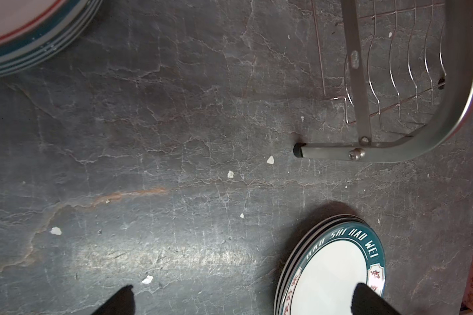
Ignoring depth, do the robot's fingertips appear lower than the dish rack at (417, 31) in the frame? Yes
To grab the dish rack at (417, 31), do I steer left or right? Right
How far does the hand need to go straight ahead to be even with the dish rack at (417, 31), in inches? 12.3 in
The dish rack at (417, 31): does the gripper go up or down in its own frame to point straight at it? Up
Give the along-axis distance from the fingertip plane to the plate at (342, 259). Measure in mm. 150 mm
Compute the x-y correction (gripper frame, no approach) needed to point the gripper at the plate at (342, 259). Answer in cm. 13.2 cm right, 14.2 cm down
